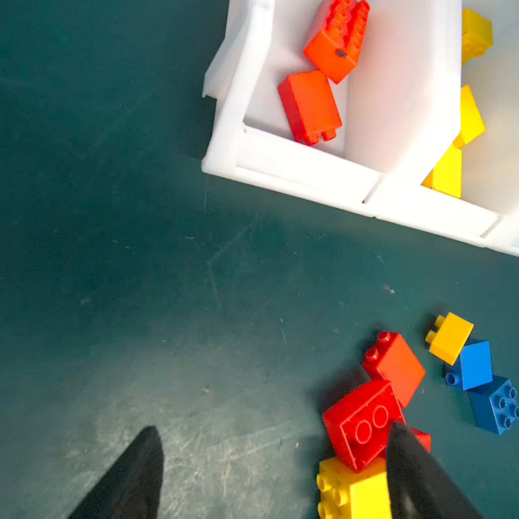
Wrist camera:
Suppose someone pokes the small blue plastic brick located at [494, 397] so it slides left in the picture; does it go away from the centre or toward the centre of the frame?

toward the centre

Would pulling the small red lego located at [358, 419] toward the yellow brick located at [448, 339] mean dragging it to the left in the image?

no

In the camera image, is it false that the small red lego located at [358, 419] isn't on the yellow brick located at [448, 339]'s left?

yes

